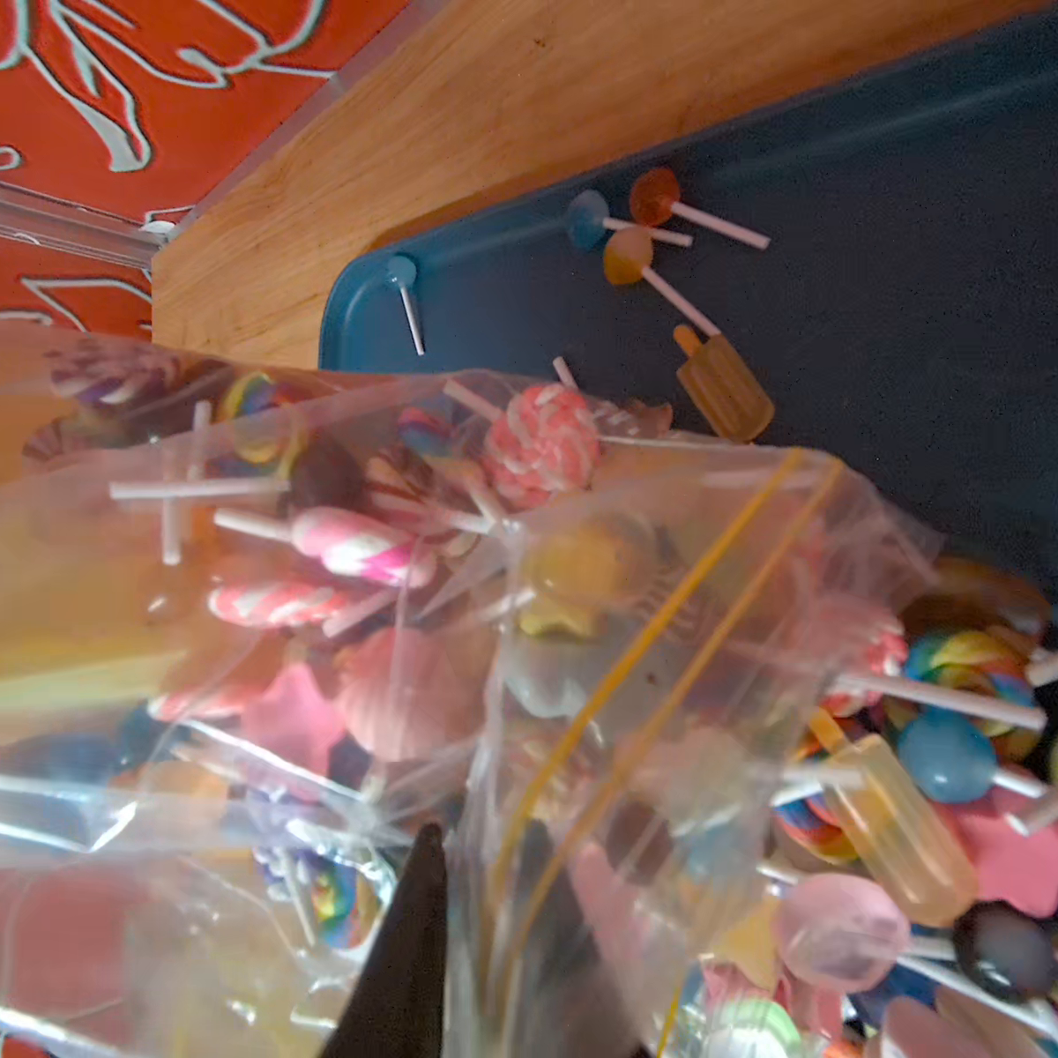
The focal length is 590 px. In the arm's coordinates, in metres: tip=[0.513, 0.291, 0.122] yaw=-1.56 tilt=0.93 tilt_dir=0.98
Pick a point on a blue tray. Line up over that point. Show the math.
Blue tray: pixel (1039, 310)
Going straight down, the gripper lands at: (744, 724)
Error right in the image ≈ 0.057 m
Error up in the image ≈ 0.088 m
Image right, in the arm's axes = (cos(yaw), sin(yaw)) = (cos(-1.56), sin(-1.56)) = (0.011, -1.000)
Image up, in the arm's axes = (-sin(yaw), cos(yaw)) = (1.000, 0.011)
Move = error right × image right + error up × image up = 0.057 × (0.011, -1.000) + 0.088 × (1.000, 0.011) = (0.089, -0.056) m
New position = tip + move = (0.513, 0.291) + (0.089, -0.056) = (0.602, 0.235) m
Distance to move = √(0.089² + (-0.056)²) = 0.105 m
Lined up to begin with (within 0.02 m)? 0.105 ≥ 0.02, so no
